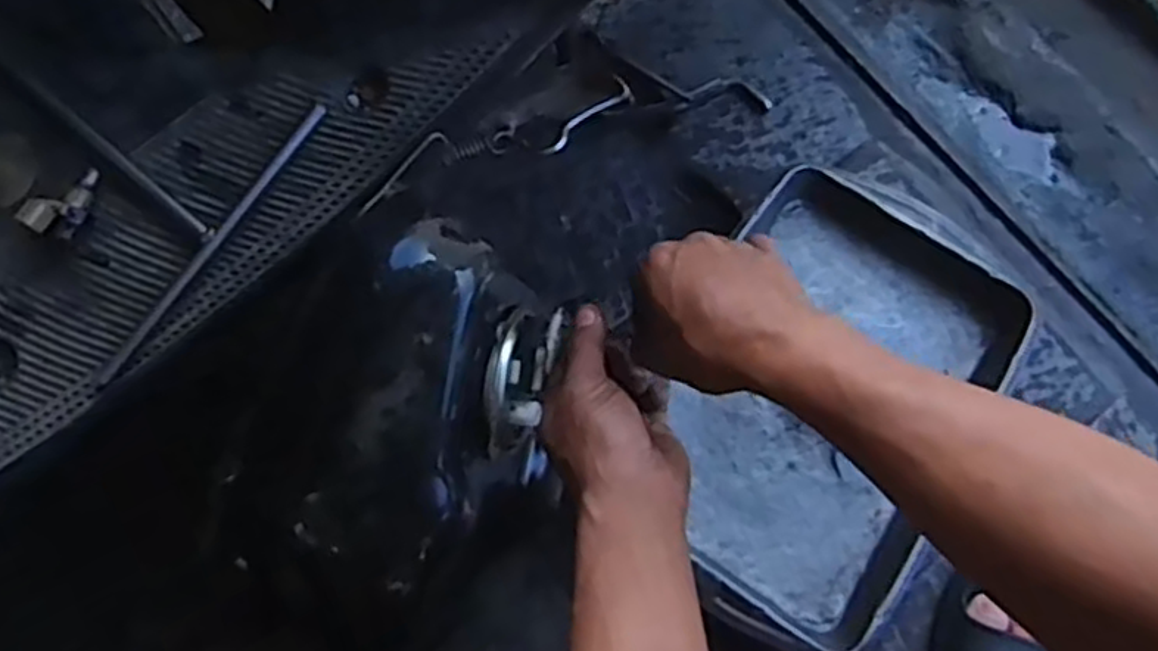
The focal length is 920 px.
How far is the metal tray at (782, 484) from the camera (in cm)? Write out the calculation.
Edges: (924, 204), (724, 623)
Physical size ≈ 37.9 cm
Apparent size = √((924 - 724)² + (623 - 204)²) = 464 px
Depth = focal length · physical size / apparent size = 920 · 37.9 / 464 = 75.1 cm
